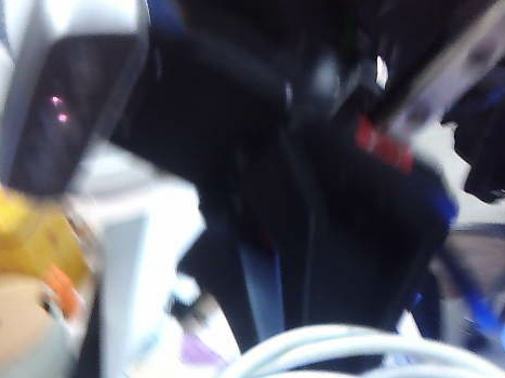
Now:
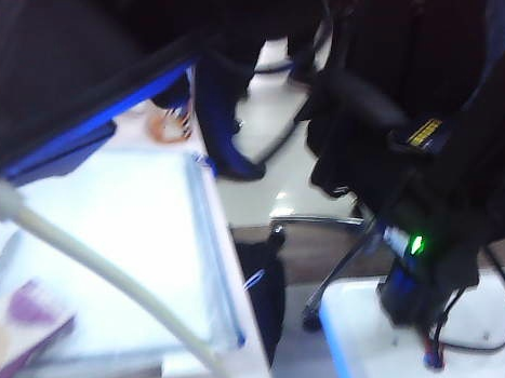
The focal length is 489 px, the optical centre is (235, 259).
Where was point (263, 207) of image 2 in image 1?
hidden
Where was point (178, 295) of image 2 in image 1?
hidden
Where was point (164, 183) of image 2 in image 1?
hidden
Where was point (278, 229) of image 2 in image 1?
hidden
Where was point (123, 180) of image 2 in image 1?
hidden
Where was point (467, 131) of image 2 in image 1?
out of view
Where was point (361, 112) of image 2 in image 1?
out of view
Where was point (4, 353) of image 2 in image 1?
out of view
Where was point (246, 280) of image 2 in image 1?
hidden
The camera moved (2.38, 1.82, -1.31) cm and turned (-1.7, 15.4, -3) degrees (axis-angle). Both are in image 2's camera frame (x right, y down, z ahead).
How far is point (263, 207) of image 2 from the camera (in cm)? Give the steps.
Match in image 1: hidden, so can't triangulate
Estimated depth ≈ 178.3 cm
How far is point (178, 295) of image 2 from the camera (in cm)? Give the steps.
Match in image 1: hidden, so can't triangulate
Estimated depth ≈ 46.3 cm
